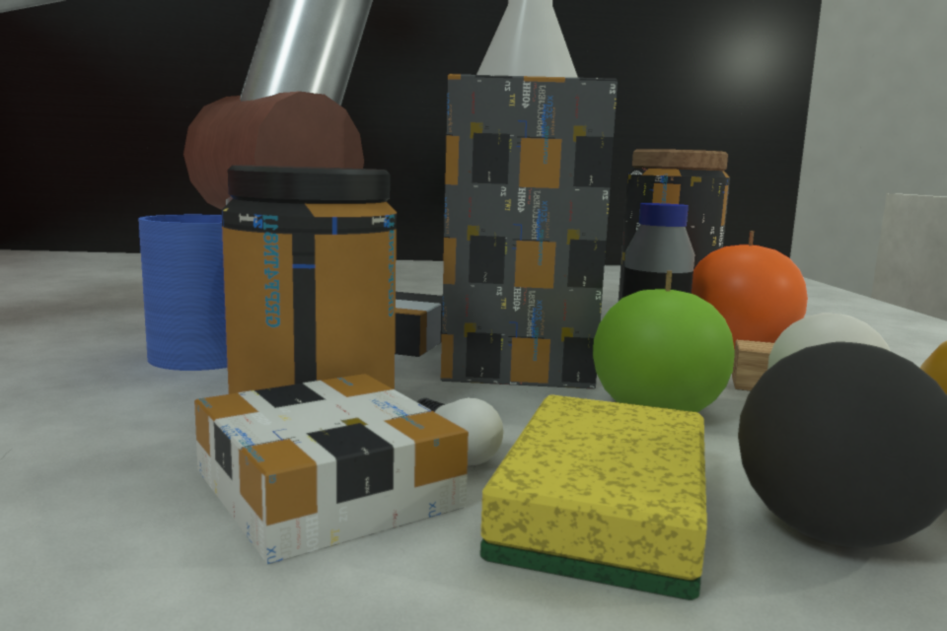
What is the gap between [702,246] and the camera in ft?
1.862

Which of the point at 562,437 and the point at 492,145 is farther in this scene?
the point at 492,145

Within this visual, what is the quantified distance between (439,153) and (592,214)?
0.544 m

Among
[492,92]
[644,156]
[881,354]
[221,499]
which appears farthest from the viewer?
[644,156]

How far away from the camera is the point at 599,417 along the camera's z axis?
0.290m

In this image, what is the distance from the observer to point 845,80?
3.468 metres

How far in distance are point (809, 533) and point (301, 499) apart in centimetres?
16.5

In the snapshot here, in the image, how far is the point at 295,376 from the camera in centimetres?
31.8

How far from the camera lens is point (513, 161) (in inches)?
15.27

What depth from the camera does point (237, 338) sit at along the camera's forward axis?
0.326 metres

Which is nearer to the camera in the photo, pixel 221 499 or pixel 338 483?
pixel 338 483

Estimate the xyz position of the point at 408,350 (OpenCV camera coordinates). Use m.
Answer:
(-0.042, 0.023, 0.467)

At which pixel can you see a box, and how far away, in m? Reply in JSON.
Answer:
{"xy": [327, 462], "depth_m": 0.227}

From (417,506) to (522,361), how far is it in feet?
0.562

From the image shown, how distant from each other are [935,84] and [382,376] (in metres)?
4.107

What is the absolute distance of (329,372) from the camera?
0.321m

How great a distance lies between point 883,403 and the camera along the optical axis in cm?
21.7

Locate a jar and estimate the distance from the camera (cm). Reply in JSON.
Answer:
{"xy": [308, 275], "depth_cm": 30.9}

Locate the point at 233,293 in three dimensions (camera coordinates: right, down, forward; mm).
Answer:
(-108, -10, 323)
